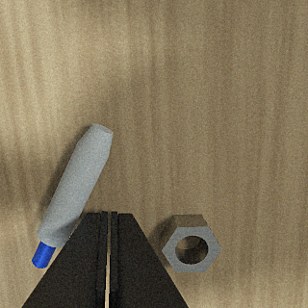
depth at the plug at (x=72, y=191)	10 cm
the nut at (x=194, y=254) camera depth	11 cm
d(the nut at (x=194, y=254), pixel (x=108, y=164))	4 cm
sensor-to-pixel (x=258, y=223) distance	12 cm
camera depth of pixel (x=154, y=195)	11 cm
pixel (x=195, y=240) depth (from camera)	12 cm
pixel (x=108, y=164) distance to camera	11 cm
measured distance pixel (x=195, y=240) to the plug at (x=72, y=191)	5 cm
